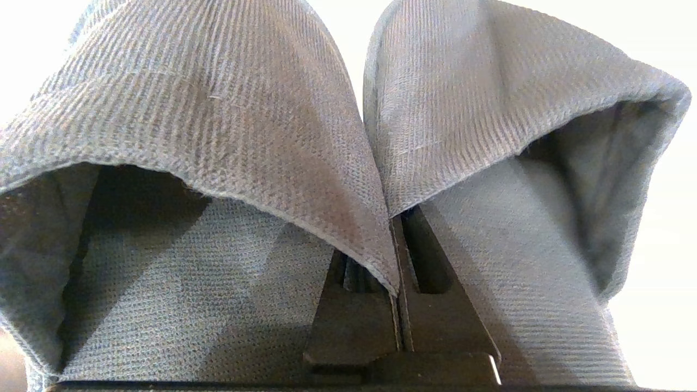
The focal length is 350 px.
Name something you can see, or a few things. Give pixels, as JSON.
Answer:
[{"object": "slippers", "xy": [348, 164]}]

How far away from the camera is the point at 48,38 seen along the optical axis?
0.41 m

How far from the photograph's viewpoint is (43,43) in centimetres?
40.7

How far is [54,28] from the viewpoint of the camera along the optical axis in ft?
1.32

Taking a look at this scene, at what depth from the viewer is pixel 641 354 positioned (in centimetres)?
54.9

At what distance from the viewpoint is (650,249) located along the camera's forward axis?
1.618 ft
